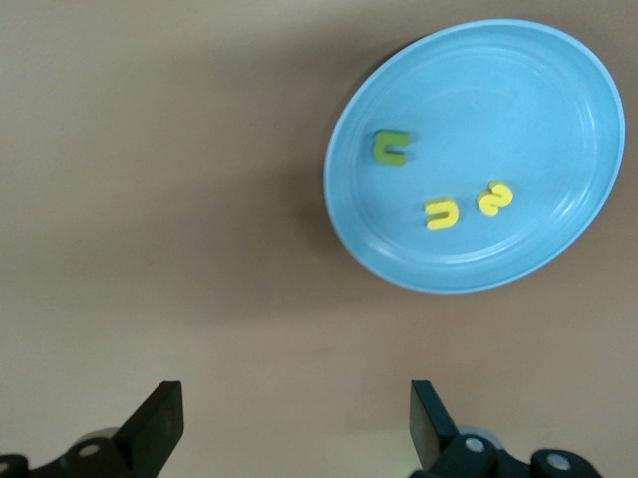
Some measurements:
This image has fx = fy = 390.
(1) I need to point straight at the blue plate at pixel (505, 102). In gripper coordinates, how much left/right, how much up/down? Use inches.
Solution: right 5.1 inches and up 5.7 inches
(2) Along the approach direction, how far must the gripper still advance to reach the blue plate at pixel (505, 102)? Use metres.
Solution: 0.097 metres
